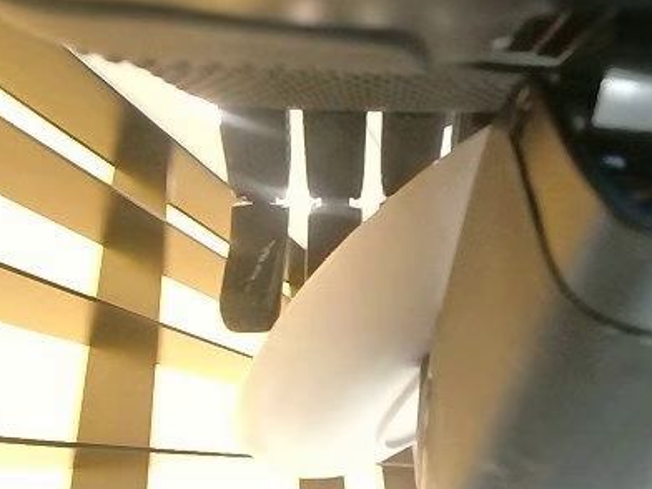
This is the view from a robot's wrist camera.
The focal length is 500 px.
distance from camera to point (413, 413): 9.3 centimeters
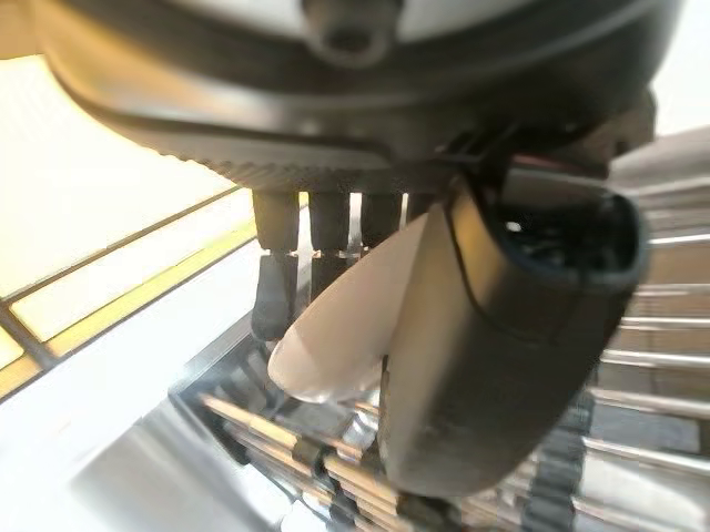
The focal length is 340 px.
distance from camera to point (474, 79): 4.7 centimeters
